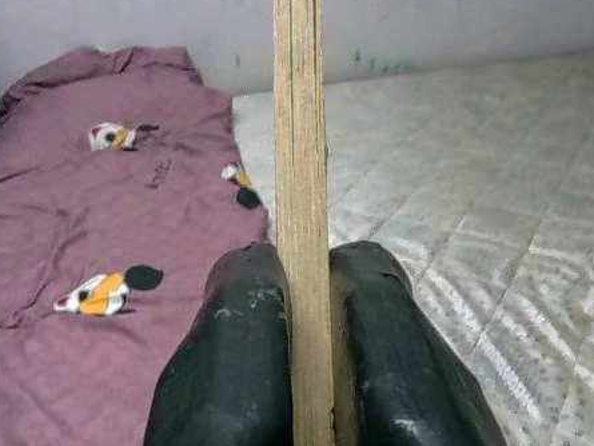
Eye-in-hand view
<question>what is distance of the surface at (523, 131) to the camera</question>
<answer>106.8 cm.</answer>
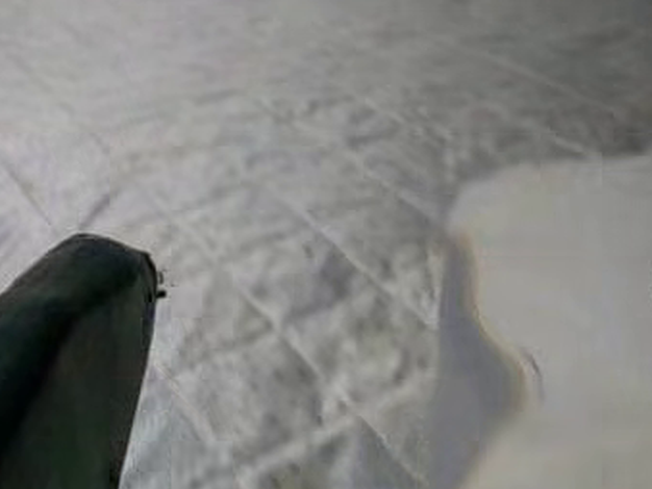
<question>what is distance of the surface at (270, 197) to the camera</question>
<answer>75.0 cm.</answer>
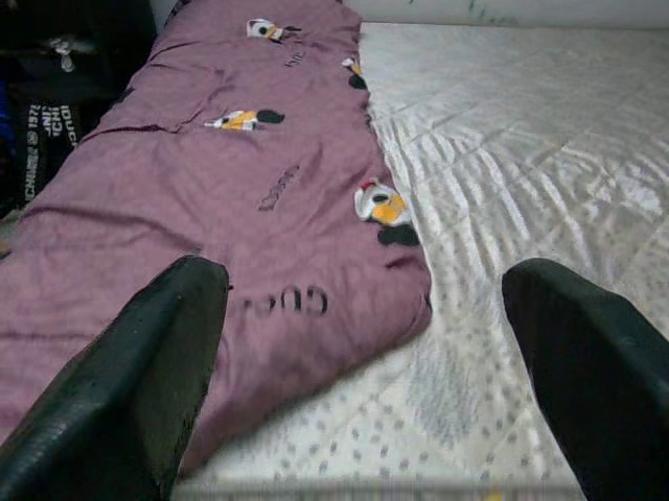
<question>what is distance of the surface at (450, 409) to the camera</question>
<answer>37.3 cm.</answer>
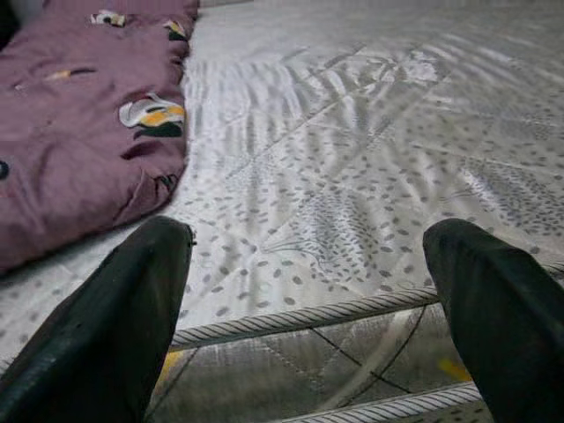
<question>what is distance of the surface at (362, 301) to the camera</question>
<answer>23.9 cm.</answer>
